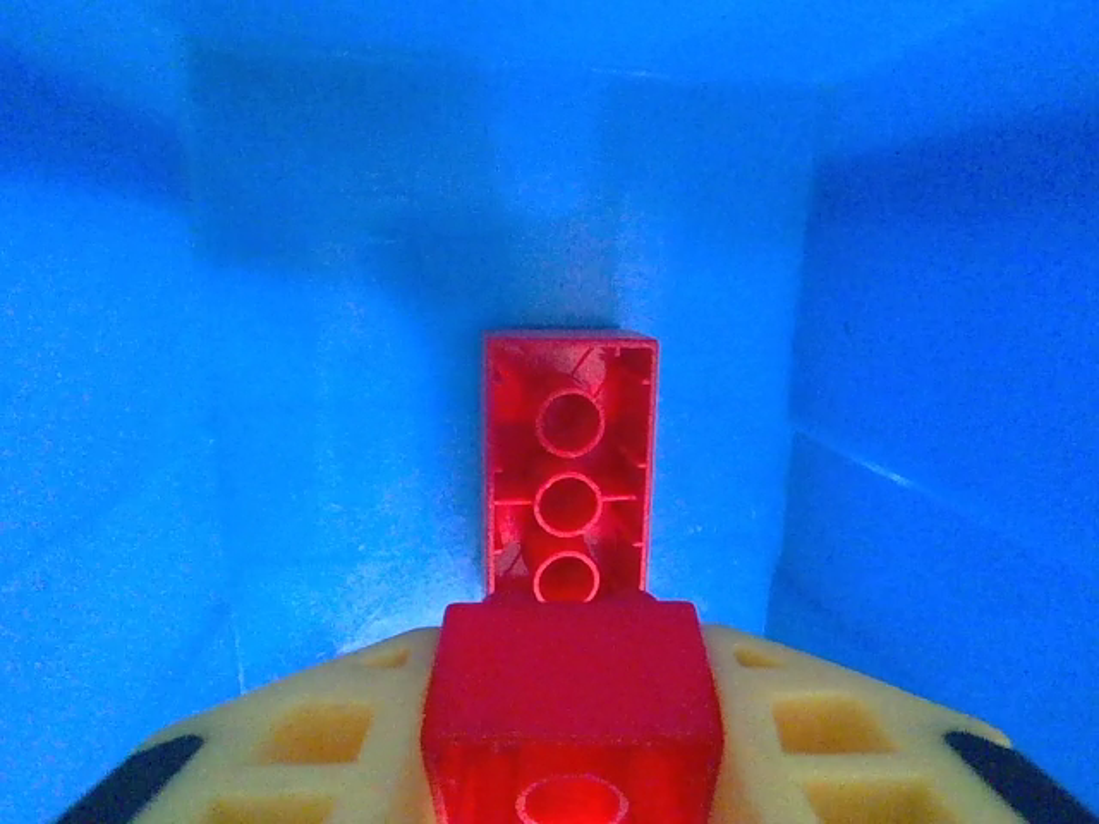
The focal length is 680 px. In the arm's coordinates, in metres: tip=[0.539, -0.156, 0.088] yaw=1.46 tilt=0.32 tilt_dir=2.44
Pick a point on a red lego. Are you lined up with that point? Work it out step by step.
Red lego: at (569, 713)
Going straight down, the gripper lands at: (567, 666)
Error right in the image ≈ -0.004 m
Error up in the image ≈ 0.007 m (as if seen from straight overhead; perspective puts the point's pixel below the landing spot)
Image right, in the arm's axes = (cos(yaw), sin(yaw)) = (cos(1.46), sin(1.46)) = (0.111, 0.994)
Image up, in the arm's axes = (-sin(yaw), cos(yaw)) = (-0.994, 0.111)
Move = error right × image right + error up × image up = -0.004 × (0.111, 0.994) + 0.007 × (-0.994, 0.111) = (-0.007, -0.003) m
New position = tip + move = (0.539, -0.156) + (-0.007, -0.003) = (0.532, -0.159) m
Length of the move = √((-0.007)² + (-0.003)²) = 0.008 m
Lined up (within 0.02 m)? 0.008 < 0.02, so yes
